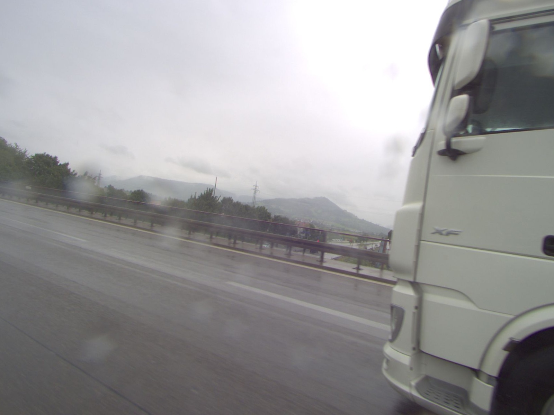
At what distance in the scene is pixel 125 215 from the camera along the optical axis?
64.4ft

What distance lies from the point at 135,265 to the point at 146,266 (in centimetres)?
22

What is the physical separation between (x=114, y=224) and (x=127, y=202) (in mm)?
3283

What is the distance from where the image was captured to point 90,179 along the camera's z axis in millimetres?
54494

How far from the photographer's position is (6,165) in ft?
162

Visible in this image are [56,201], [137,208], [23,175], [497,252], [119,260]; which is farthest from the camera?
[23,175]

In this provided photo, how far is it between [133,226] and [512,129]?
1644 centimetres

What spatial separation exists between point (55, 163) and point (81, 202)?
167ft

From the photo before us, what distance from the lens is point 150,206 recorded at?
18527 millimetres

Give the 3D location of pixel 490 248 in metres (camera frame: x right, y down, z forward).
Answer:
(1.40, 0.26, 2.15)

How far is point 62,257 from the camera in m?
7.71

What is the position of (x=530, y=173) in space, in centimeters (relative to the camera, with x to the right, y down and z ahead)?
(162, -21, 208)

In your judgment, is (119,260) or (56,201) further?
(56,201)

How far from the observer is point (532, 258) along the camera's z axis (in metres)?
2.03

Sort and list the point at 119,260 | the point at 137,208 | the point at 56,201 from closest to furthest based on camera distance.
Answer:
the point at 119,260 → the point at 137,208 → the point at 56,201

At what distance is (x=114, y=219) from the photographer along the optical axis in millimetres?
18550

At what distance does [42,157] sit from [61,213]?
51.8 m

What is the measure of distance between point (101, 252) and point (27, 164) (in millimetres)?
63909

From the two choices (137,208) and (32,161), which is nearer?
(137,208)

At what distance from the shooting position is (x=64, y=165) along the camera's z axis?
6271 centimetres

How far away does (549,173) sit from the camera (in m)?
2.05

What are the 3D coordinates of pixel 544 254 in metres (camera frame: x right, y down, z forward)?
(1.64, 0.28, 1.99)

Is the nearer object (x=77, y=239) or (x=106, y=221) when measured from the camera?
(x=77, y=239)
